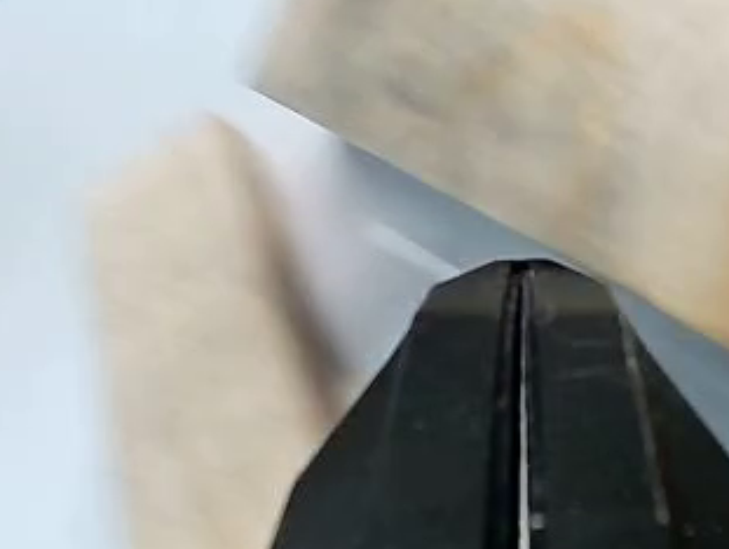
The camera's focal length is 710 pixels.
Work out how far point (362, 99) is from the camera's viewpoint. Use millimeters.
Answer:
About 128 millimeters
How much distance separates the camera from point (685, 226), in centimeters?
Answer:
About 8.1 centimeters
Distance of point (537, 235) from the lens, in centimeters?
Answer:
About 9.7 centimeters
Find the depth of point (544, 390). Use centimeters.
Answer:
About 6.6 centimeters
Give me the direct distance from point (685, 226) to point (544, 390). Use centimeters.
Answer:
About 3.1 centimeters
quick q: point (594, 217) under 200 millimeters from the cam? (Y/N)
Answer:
Y
